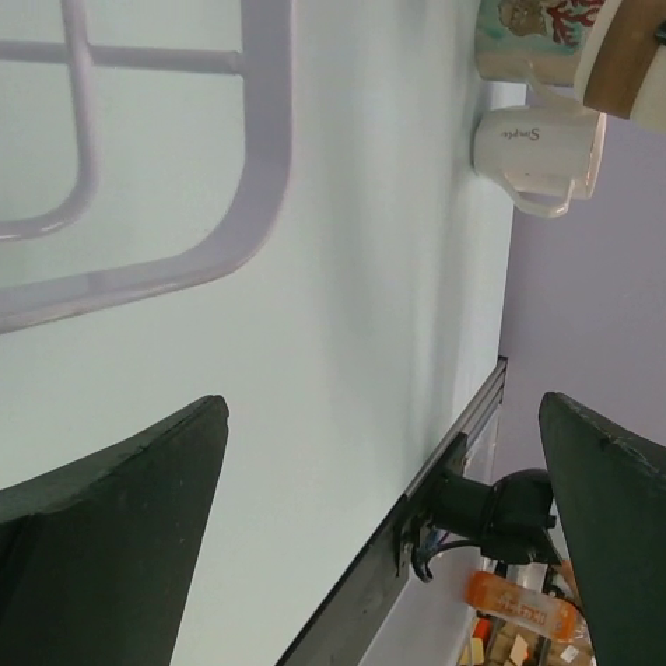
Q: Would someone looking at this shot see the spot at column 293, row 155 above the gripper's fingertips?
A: yes
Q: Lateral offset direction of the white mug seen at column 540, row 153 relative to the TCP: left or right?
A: right
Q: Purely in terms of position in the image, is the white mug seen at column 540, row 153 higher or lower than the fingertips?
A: higher
